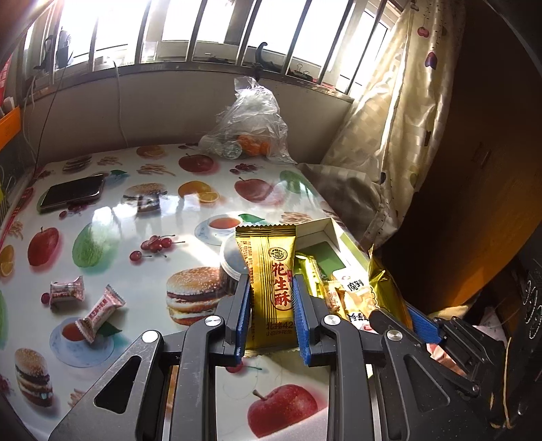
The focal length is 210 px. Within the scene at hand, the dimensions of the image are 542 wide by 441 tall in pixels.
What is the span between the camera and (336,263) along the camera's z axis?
13.24 inches

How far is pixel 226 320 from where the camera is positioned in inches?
3.16

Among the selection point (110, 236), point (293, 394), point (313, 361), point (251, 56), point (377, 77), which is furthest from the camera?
point (377, 77)

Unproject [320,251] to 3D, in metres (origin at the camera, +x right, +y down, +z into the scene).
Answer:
(0.088, 0.039, 0.346)

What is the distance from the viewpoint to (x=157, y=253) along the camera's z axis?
265 mm

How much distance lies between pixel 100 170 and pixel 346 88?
0.817 meters

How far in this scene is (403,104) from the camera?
481mm

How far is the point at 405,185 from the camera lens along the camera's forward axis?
0.581 metres

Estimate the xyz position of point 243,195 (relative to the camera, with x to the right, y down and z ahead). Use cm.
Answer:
(-5.1, -6.3, 40.1)

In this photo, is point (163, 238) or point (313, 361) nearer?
point (313, 361)

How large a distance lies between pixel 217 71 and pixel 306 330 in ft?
1.948

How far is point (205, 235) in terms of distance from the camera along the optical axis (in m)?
0.311

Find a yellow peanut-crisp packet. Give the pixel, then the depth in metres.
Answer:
[269,271], 0.113 metres

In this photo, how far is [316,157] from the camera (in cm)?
76.8

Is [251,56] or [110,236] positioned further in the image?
[251,56]

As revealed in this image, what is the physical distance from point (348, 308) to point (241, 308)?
0.757ft

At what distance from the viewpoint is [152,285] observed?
0.231 m

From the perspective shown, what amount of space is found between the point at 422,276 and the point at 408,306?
0.875 meters
